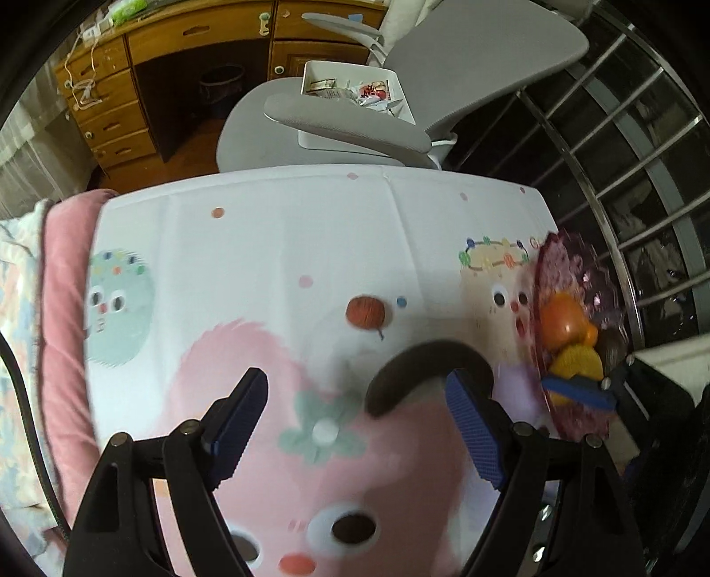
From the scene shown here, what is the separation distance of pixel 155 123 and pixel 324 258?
112.8 cm

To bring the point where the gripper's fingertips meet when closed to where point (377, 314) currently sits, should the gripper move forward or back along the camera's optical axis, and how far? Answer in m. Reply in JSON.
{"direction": "forward", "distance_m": 0.083}

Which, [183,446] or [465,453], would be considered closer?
[183,446]

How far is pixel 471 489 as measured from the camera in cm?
21.5

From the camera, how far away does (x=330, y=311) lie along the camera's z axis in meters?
0.233

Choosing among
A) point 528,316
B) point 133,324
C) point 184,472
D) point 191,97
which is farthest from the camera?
point 191,97

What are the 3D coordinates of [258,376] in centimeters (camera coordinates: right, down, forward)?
(-3.9, 3.1, 10.4)

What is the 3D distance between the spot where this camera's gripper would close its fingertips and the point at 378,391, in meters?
0.084

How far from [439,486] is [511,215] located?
359mm

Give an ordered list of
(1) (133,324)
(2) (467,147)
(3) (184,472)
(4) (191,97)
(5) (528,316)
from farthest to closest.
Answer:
(4) (191,97), (2) (467,147), (5) (528,316), (1) (133,324), (3) (184,472)

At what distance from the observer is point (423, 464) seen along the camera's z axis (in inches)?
8.40

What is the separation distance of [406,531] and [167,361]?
26.9cm

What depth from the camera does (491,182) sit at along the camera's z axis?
34.3 centimetres

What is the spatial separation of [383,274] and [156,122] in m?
1.186

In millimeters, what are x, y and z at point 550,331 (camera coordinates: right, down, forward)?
(218, 33, 245)

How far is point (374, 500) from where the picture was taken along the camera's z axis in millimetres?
195

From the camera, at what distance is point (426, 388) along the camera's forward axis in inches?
9.23

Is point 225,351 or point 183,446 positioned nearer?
point 183,446

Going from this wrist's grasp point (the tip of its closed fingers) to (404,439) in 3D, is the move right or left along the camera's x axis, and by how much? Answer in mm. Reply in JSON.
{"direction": "right", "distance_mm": 45}

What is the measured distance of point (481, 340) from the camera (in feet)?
0.862

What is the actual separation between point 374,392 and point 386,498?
4.19 inches

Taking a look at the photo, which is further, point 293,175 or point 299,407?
point 293,175

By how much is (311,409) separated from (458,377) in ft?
0.465

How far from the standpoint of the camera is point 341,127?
0.281 metres

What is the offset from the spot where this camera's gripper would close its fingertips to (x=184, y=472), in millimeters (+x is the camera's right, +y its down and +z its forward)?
(-45, 11, -79)

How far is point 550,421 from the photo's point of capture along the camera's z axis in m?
0.259

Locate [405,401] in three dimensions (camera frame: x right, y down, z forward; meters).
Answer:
(0.046, 0.089, 0.227)
